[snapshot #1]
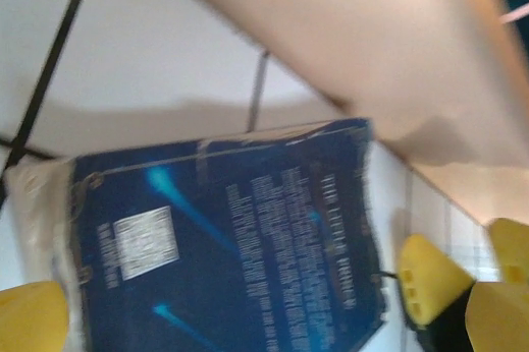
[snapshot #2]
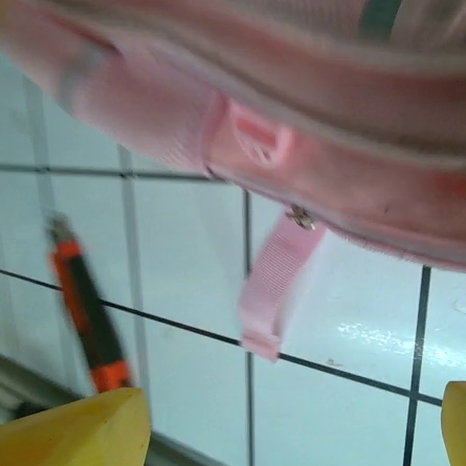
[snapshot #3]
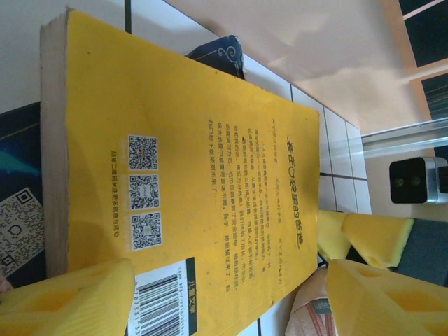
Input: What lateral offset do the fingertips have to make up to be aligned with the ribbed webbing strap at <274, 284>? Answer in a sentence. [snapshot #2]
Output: The left/right gap between the gripper fingers and the ribbed webbing strap at <274, 284> measures 0.3 inches to the left.
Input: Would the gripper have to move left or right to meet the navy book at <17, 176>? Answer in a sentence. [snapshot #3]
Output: The lateral correction needed for the navy book at <17, 176> is to the left.
